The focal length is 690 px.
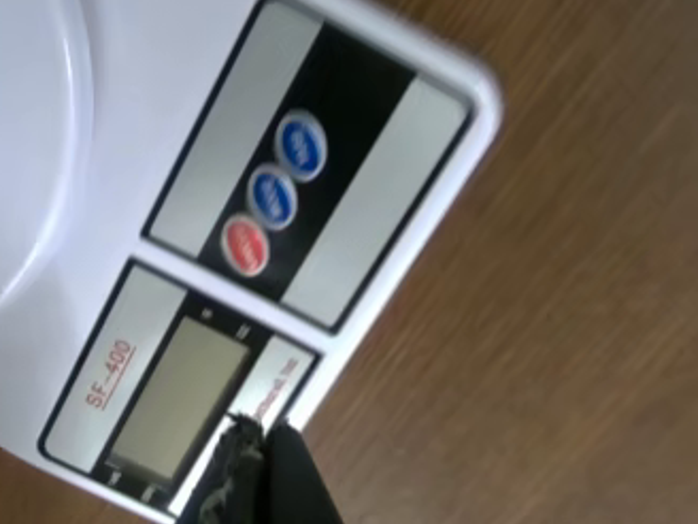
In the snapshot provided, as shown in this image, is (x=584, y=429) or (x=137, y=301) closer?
(x=137, y=301)

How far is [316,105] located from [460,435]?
104 millimetres

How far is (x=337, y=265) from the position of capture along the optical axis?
0.567ft

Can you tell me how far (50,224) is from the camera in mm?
163

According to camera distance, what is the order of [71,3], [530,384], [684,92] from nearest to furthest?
[71,3]
[684,92]
[530,384]

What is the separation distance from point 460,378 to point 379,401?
0.078ft

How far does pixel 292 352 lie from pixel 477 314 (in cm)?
5.1

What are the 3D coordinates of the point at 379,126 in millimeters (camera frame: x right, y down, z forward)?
(7, -31, 160)

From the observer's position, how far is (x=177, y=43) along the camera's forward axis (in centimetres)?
15.3

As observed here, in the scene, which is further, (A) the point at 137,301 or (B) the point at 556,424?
(B) the point at 556,424

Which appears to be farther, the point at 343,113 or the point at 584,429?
the point at 584,429

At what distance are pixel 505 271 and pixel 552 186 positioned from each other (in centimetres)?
2.5

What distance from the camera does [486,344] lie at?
194 millimetres

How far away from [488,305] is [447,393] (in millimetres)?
28

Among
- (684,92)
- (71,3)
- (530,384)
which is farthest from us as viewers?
(530,384)

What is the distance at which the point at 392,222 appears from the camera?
0.169m

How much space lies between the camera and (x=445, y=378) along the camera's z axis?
198 mm

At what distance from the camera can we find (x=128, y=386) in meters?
0.184

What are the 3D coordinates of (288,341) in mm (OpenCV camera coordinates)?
(-16, 21, 180)

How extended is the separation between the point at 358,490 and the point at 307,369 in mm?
51

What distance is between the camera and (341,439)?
20.7cm

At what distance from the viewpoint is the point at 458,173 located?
0.541 feet

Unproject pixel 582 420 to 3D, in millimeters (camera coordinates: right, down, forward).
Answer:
(63, 43, 199)
